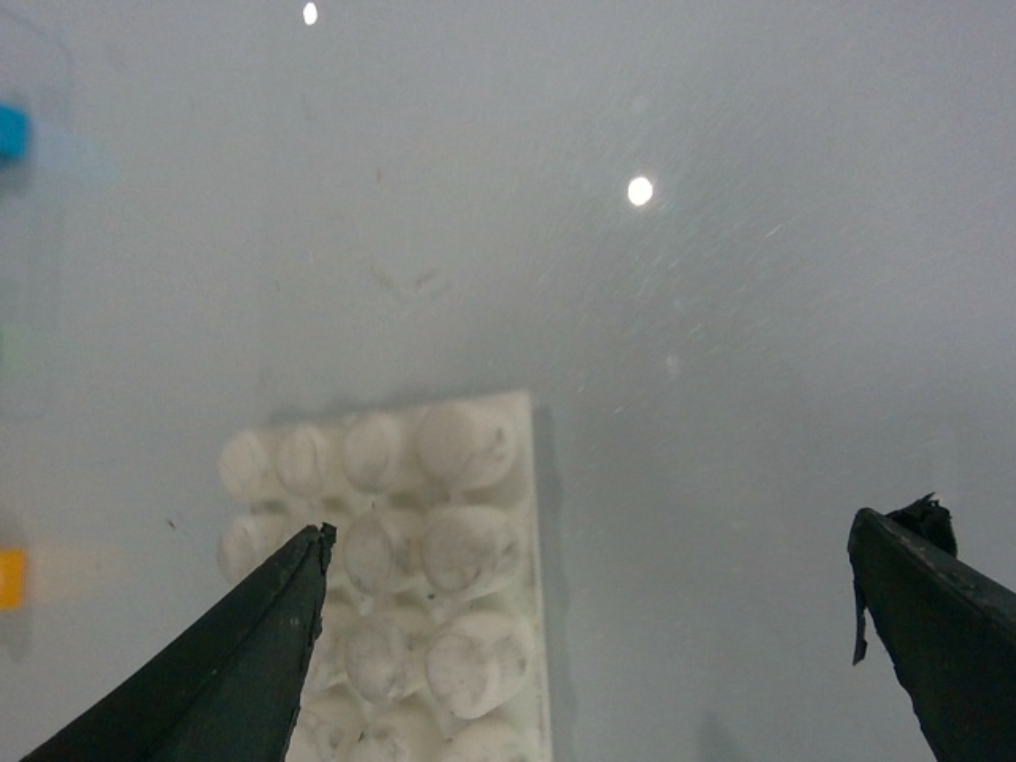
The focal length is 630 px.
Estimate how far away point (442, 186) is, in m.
0.24
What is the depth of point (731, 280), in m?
0.19
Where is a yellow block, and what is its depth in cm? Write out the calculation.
Pixel: (11, 559)
Opposite edges: (12, 550), (12, 607)
Apparent span = 607 − 550 = 57 px
Actual span ≈ 3.2 cm
Depth = focal length × actual span ÷ apparent span = 630 × 3.2 ÷ 57 = 35.4 cm
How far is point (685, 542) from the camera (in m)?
0.18
